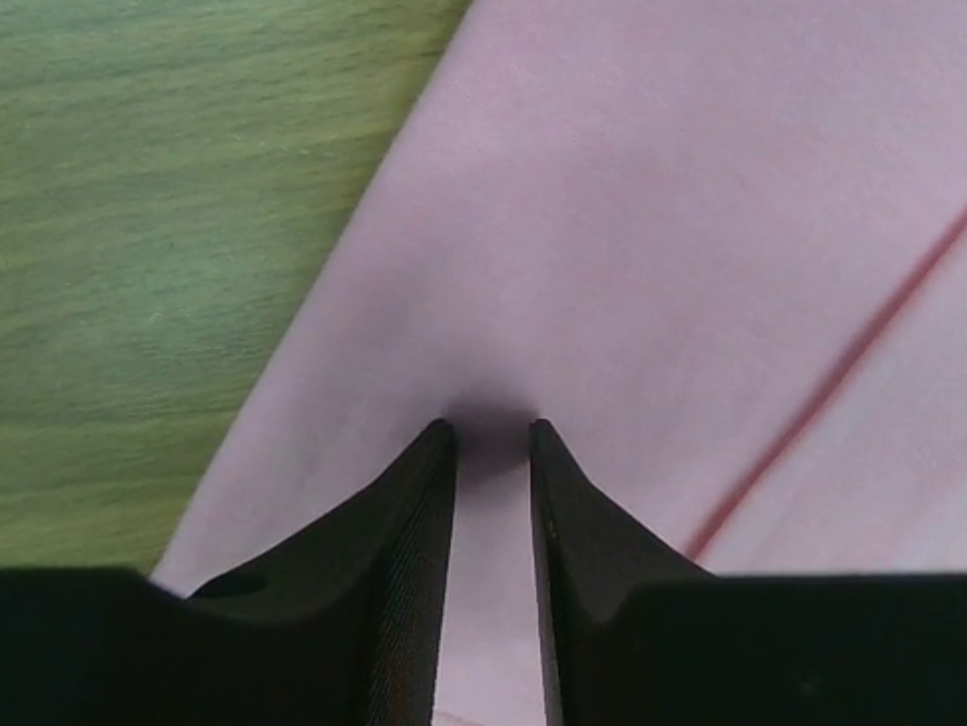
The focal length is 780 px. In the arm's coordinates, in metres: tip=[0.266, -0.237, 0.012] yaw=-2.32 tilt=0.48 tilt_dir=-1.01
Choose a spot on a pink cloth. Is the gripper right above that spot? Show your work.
Pink cloth: pixel (760, 190)
Spot straight below the gripper: (488, 421)
Offset right in the image ~ 0.049 m
Offset up in the image ~ 0.044 m
Image right, in the arm's axes = (cos(yaw), sin(yaw)) = (cos(-2.32), sin(-2.32)) = (-0.681, -0.732)
Image up, in the arm's axes = (-sin(yaw), cos(yaw)) = (0.732, -0.681)
Move = offset right * image right + offset up * image up = 0.049 * (-0.681, -0.732) + 0.044 * (0.732, -0.681) = (-0.001, -0.066) m
Target = tip + move = (0.266, -0.237) + (-0.001, -0.066) = (0.265, -0.303) m
Length of the move = sqrt((-0.001)**2 + (-0.066)**2) = 0.066 m
Lined up (within 0.02 m)? 0.066 >= 0.02, so no
